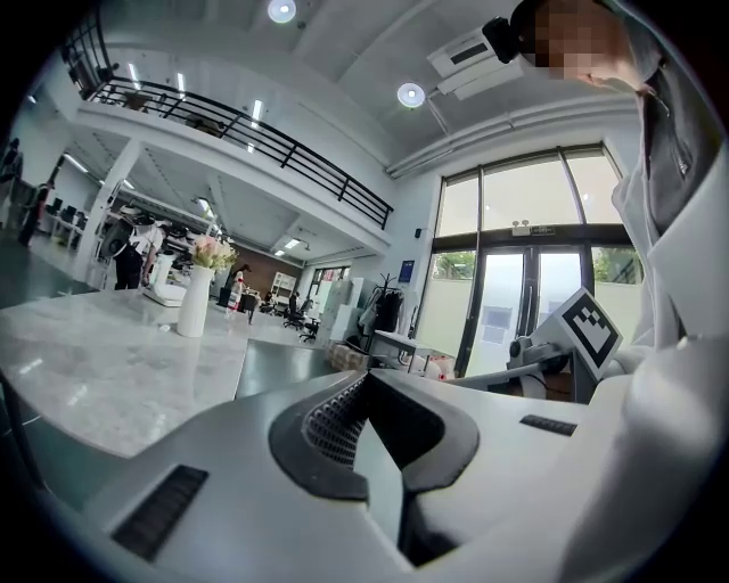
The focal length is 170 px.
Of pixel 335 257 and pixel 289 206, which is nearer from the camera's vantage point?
pixel 289 206

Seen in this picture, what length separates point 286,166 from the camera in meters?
2.774

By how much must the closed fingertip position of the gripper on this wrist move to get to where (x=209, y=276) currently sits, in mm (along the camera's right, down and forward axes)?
(-562, -89, 372)

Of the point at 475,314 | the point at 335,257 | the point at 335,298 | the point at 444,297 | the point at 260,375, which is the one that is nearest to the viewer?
the point at 260,375

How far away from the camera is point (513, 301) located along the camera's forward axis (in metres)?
2.078

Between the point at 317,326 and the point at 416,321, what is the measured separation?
3085 mm

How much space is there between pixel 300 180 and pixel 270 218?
1.834 meters

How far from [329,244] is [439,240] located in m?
3.237

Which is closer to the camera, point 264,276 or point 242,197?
point 242,197

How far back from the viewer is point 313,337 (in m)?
4.880

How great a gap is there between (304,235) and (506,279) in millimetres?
5011

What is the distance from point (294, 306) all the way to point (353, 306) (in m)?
2.830

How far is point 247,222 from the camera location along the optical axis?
449.4 centimetres

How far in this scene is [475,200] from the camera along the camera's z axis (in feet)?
9.826

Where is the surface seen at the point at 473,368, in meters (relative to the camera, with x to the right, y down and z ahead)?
(1.646, 1.266, 2.245)

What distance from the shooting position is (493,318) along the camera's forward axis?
2240 mm

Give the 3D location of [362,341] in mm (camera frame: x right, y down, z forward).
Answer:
(-69, 1163, 3537)

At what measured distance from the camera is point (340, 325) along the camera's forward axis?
374.7cm

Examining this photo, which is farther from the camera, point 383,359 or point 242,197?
point 242,197

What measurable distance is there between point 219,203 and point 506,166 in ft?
22.001

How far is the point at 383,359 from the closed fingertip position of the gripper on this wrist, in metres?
2.625

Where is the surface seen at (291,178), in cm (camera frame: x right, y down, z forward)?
(-131.6, -190.1, 259.0)

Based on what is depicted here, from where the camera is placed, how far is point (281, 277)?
6.396m

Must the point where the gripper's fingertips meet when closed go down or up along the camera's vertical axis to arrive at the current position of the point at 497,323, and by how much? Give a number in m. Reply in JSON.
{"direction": "down", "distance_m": 0.513}

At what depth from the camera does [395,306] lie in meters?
2.973

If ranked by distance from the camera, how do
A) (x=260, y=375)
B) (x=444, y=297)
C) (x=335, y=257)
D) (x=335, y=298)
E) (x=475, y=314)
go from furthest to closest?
(x=335, y=257) → (x=335, y=298) → (x=444, y=297) → (x=475, y=314) → (x=260, y=375)

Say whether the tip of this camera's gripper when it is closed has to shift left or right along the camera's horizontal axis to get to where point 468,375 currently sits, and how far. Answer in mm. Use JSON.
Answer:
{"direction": "right", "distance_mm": 1580}
